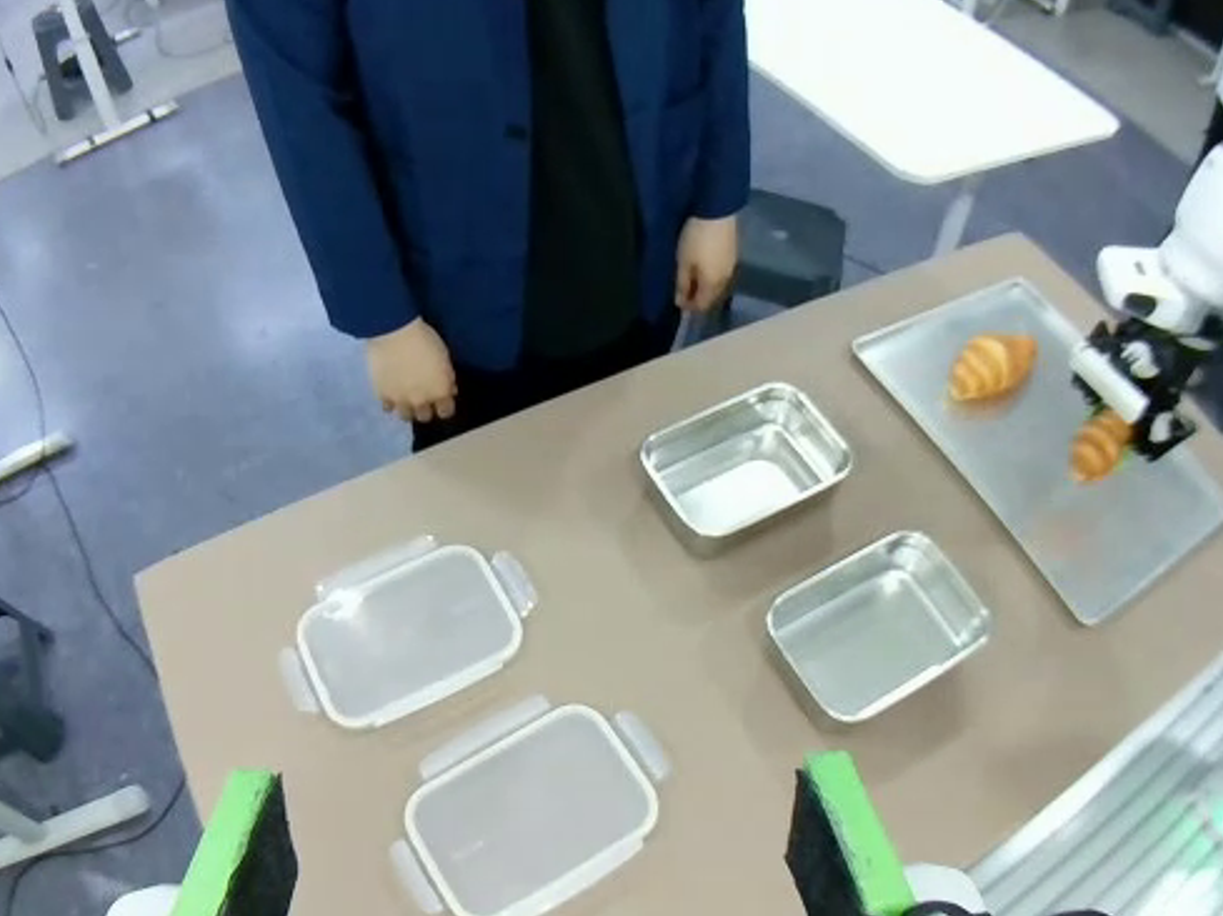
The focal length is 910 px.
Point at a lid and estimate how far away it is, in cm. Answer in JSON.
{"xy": [546, 809], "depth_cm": 71.3}
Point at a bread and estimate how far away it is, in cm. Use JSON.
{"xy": [996, 359], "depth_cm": 90.0}
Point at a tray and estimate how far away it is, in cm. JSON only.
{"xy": [1101, 539], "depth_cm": 82.6}
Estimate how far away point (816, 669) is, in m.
0.764
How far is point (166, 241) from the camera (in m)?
2.504
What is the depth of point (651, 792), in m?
0.715
